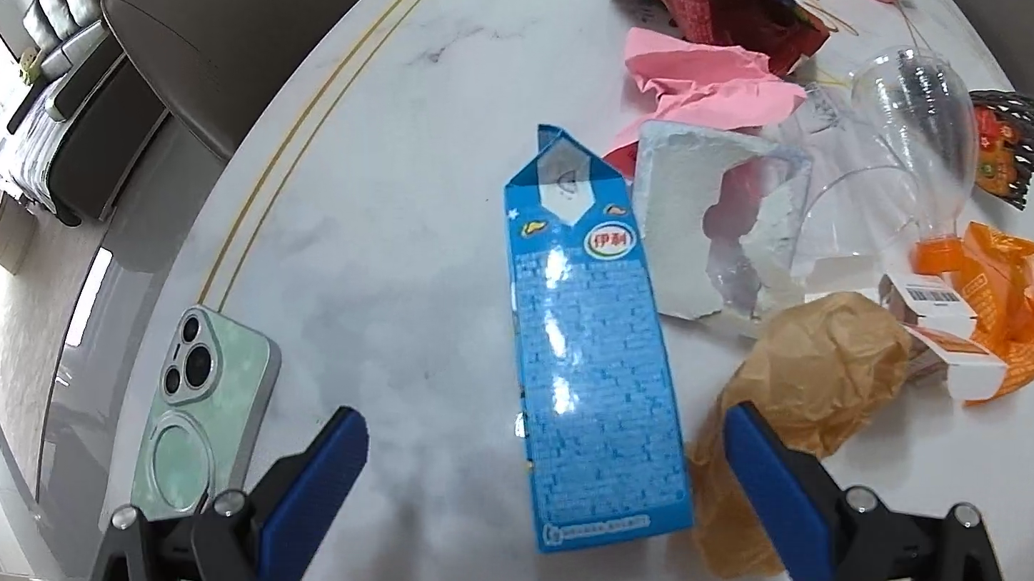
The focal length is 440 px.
Input: I'm curious how wide the blue carton is.
Output: About 3.9 centimeters.
Input: Find the real distance, not the image one, between the blue carton at (591, 350) and the marble table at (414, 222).
Output: Just about 12.9 centimeters.
Input: What's the depth of the marble table in this frame?
Output: I'd say 20.4 centimeters.
